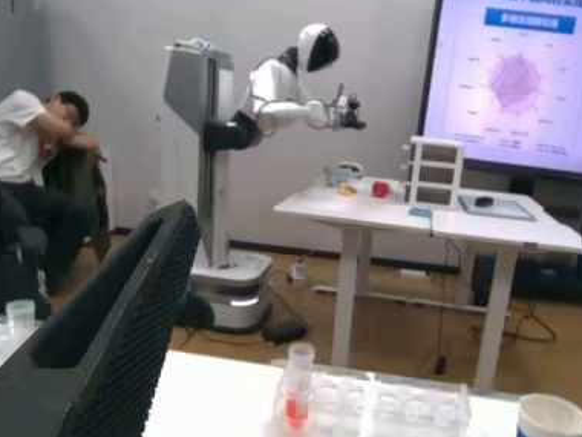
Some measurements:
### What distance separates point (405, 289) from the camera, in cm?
It's 317.7 cm away.

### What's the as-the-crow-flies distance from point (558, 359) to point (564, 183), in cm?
Roughly 129.9 cm.

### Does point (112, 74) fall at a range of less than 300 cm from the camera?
Nope.

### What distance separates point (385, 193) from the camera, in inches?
Its depth is about 91.1 in.

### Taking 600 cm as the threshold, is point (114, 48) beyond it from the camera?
Nope.

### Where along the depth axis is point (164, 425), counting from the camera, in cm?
Looks like 64.5 cm.

